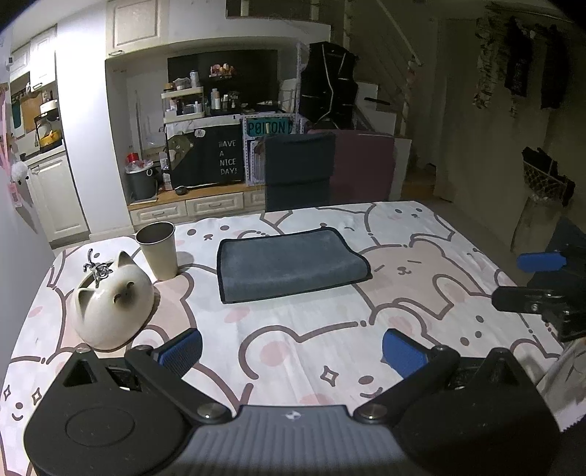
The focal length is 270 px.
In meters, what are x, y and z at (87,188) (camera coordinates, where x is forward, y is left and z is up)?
(1.691, 1.655, 0.641)

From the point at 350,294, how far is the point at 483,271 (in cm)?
39.1

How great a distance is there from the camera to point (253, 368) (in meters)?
0.39

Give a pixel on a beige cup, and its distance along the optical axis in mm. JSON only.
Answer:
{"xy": [158, 250], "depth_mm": 480}

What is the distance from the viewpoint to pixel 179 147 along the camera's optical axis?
1.88m

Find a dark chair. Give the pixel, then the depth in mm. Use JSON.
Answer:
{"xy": [298, 172], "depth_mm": 1333}

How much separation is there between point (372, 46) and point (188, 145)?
1747 mm

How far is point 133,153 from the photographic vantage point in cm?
189.3

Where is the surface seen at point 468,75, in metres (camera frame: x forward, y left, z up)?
(1.866, -1.845, 2.010)

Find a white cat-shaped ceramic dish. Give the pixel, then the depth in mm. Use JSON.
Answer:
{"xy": [112, 307], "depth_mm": 365}

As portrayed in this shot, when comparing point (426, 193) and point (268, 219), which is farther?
point (426, 193)

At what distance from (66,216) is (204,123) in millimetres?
1464

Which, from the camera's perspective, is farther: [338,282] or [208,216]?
[208,216]

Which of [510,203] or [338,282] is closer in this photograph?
[338,282]

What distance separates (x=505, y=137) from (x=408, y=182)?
1.20m

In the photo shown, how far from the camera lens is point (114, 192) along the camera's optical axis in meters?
1.80

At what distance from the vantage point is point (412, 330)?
1.468 feet

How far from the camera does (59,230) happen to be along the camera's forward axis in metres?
1.80

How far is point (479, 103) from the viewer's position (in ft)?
4.86

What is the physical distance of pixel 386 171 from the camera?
2.21 metres

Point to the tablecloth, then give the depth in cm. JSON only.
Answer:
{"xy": [420, 278], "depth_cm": 55.9}

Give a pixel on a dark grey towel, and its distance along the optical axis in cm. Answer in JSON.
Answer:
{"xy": [288, 263], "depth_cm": 56.9}
